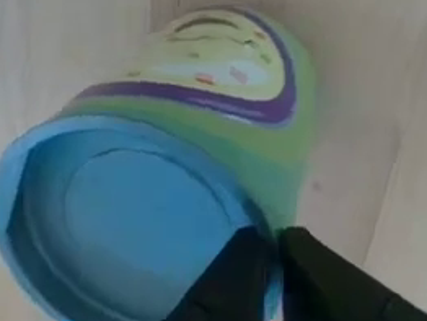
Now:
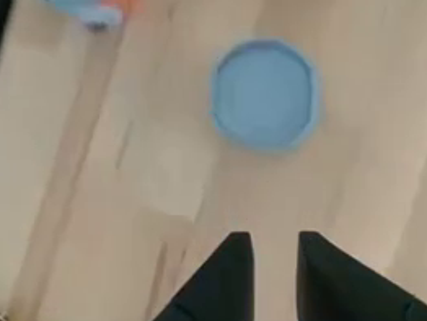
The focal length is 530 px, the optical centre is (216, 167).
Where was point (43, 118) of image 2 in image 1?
out of view
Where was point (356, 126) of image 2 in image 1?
[387, 112]
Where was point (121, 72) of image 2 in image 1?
out of view
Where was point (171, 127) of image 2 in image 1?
hidden
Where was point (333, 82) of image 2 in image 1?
[332, 28]
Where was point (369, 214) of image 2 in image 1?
[421, 263]
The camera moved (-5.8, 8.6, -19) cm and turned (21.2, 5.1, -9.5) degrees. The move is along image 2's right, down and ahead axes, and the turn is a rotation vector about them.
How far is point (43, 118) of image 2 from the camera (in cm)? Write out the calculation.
Same point in image 1: out of view, so can't triangulate
Depth ≈ 40.4 cm
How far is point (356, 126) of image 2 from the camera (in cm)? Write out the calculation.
Same point in image 1: (387, 112)
Lens distortion: small
Without the rotation = (387, 112) rotated by (-21.2, -5.1, 9.5) degrees = (332, 336)
Disparity in y = 336 - 126 = 210 px
Pixels from centre = 336 - 167 = 169 px
Depth = (focal length · move down - pixels from centre · move ahead) / disparity = (530 · 8.6 - 169 · (-19)) / 210 = (4558 - (-3211)) / 210 = 7769 / 210 = 37.0 cm
